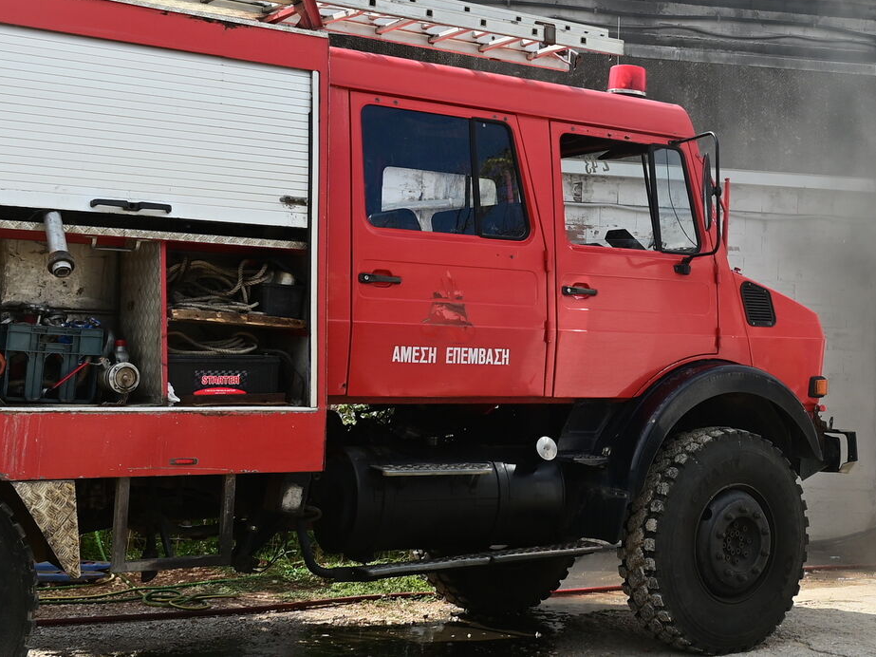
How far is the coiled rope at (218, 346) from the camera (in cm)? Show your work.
Edges: (168, 342), (258, 344)
True size ≈ 37.0 cm
Size in pixels = √((258 − 168)² + (344 − 342)²) = 90 px
Focal length ≈ 1180 px
Distance from the camera = focal length × true size ÷ size in pixels = 1180 × 37.0 ÷ 90 = 485.1 cm
